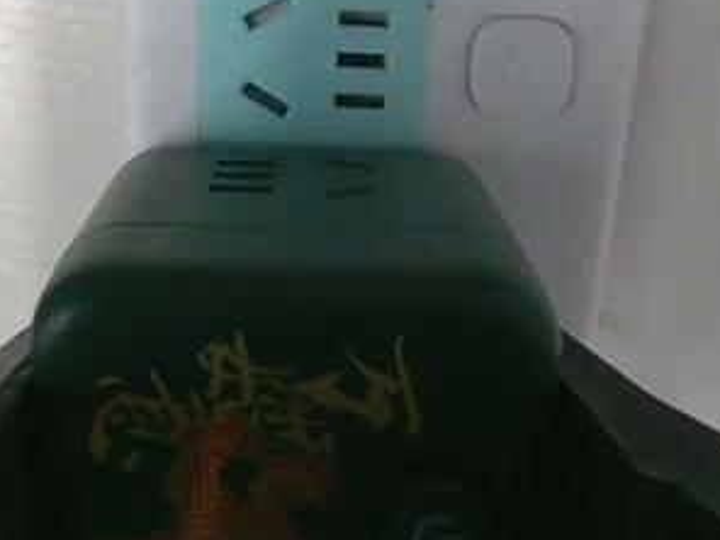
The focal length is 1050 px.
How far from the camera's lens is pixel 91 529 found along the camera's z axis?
0.11 metres

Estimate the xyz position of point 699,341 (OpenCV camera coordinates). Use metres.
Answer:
(0.065, 0.014, 0.207)

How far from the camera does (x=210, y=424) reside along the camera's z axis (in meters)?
0.11

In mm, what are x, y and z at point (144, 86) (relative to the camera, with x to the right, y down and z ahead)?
(-32, -28, 155)

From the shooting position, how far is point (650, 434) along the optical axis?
102 millimetres

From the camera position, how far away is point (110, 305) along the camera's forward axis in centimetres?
10.6

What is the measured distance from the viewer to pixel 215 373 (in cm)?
10.9

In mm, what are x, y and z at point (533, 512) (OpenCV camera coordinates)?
(19, 26, 117)

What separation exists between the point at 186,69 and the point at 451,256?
0.06 metres

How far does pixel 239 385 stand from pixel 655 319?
0.389ft

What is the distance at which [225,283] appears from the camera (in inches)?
4.23

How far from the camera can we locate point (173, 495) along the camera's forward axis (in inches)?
4.43

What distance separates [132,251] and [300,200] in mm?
27

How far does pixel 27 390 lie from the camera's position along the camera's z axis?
0.11m

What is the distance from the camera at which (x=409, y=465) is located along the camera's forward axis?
4.45 inches

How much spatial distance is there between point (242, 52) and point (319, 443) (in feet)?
0.22

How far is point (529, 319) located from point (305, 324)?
0.02m
